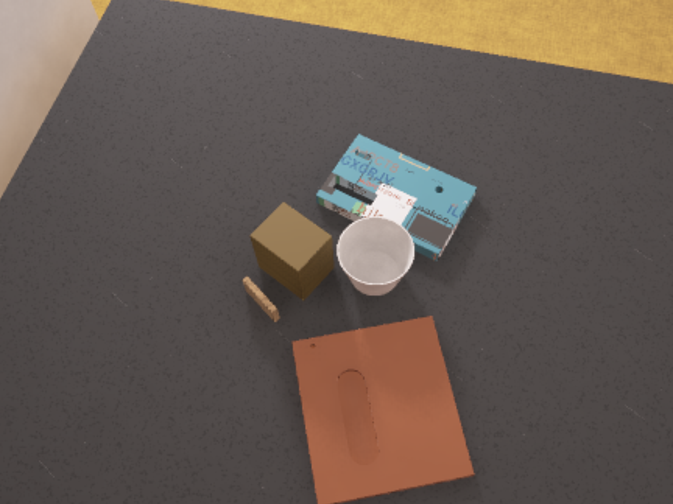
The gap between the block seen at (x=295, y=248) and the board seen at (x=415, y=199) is 2.1 inches.
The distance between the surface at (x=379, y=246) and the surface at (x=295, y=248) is 4.4 inches.
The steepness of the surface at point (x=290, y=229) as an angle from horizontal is 0°.
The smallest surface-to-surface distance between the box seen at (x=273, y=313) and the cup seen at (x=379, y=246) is 3.1 inches.
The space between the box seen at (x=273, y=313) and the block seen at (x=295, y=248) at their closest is 0.9 inches.
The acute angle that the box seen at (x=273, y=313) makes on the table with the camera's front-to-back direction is 38°.
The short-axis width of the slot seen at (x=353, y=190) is 0.7 inches.
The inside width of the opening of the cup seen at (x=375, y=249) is 3.0 inches.
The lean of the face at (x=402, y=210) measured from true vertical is 90°.
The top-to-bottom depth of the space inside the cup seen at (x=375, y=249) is 2.1 inches.
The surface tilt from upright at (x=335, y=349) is 90°.
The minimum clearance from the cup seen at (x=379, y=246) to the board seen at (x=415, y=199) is 0.6 inches.
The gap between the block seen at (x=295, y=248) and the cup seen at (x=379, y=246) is 0.2 inches.
